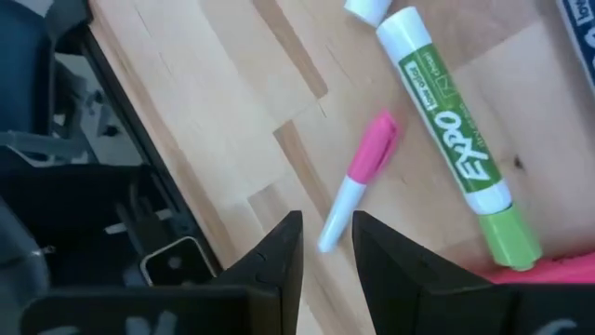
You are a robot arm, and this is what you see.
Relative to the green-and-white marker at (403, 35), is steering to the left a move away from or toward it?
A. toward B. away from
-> B. away from
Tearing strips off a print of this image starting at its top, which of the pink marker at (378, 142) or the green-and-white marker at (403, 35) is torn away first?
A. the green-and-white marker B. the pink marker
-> A. the green-and-white marker
